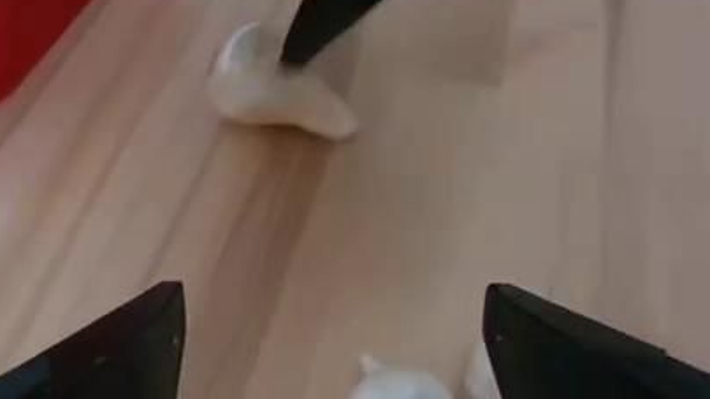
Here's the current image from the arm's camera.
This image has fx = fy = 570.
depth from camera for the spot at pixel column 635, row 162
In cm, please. 24.7cm.
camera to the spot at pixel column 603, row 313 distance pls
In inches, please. 8.3in.
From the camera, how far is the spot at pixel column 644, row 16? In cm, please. 29.6cm.
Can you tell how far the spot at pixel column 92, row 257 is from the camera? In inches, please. 8.5in.
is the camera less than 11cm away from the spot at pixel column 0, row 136 No.
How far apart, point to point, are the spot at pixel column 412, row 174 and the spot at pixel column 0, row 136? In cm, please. 18.9cm.
